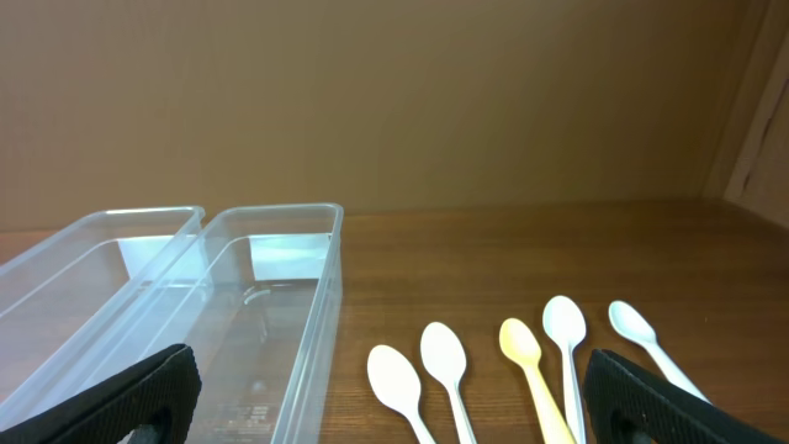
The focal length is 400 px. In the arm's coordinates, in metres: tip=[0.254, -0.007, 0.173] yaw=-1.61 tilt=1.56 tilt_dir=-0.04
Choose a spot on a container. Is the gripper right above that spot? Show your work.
Container: at (80, 278)
Spot straight below the gripper: below the image
Offset right in the image ~ -0.326 m
Offset up in the image ~ 0.267 m
Image right, in the arm's axes = (cos(yaw), sin(yaw)) = (cos(-1.61), sin(-1.61)) = (-0.039, -0.999)
Image up, in the arm's axes = (-sin(yaw), cos(yaw)) = (0.999, -0.039)
Move = offset right * image right + offset up * image up = -0.326 * (-0.039, -0.999) + 0.267 * (0.999, -0.039) = (0.279, 0.315) m
New position = tip + move = (0.254, -0.007) + (0.279, 0.315) = (0.533, 0.308) m
Distance to move = sqrt(0.279**2 + 0.315**2) = 0.421 m
Lined up (within 0.02 m)? 0.421 >= 0.02, so no
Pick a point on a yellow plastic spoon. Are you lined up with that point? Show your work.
Yellow plastic spoon: at (519, 344)
Spot straight below the gripper: below the image
Offset right in the image ~ 0.104 m
Offset up in the image ~ 0.198 m
Image right, in the arm's axes = (cos(yaw), sin(yaw)) = (cos(-1.61), sin(-1.61)) = (-0.039, -0.999)
Image up, in the arm's axes = (-sin(yaw), cos(yaw)) = (0.999, -0.039)
Move = offset right * image right + offset up * image up = 0.104 * (-0.039, -0.999) + 0.198 * (0.999, -0.039) = (0.194, -0.112) m
New position = tip + move = (0.254, -0.007) + (0.194, -0.112) = (0.448, -0.119) m
Distance to move = sqrt(0.194**2 + (-0.112)**2) = 0.224 m
Lined up (within 0.02 m)? 0.224 >= 0.02, so no
